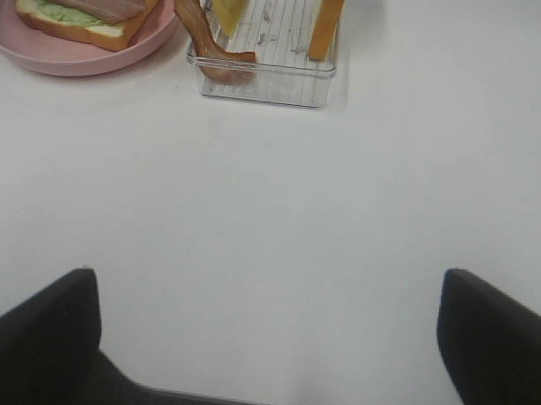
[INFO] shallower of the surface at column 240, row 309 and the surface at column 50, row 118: surface at column 240, row 309
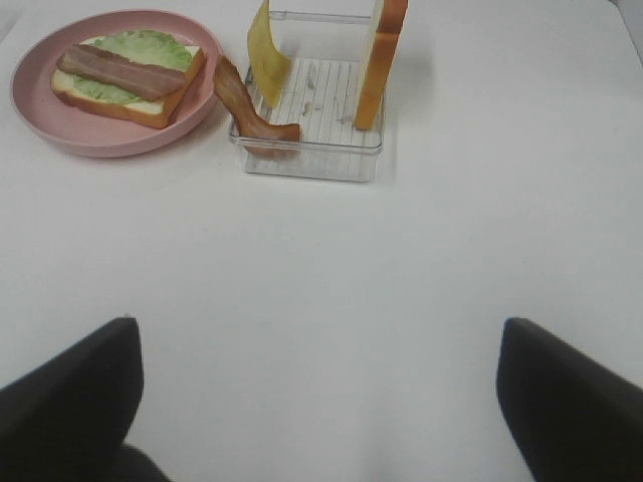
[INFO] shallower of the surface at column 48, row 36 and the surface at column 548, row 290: surface at column 548, row 290
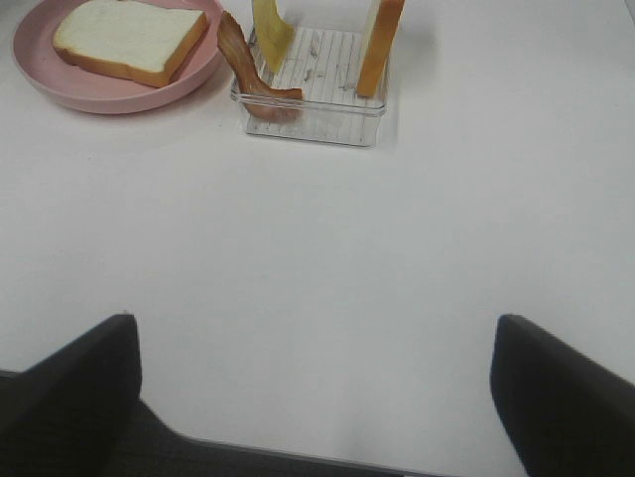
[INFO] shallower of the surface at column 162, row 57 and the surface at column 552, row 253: surface at column 552, row 253
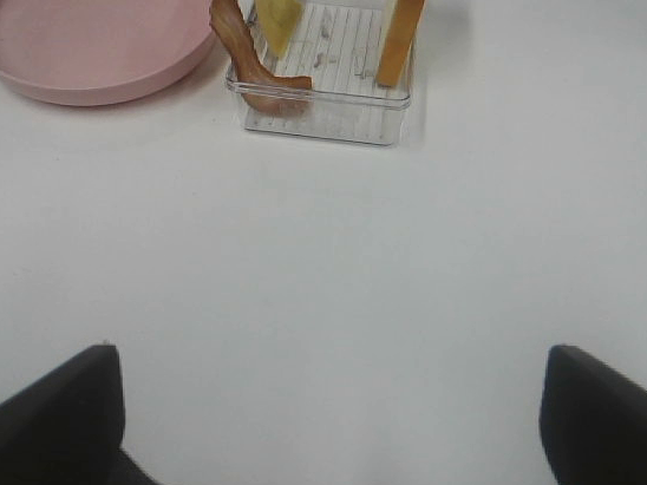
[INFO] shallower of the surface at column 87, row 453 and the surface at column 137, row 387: surface at column 87, row 453
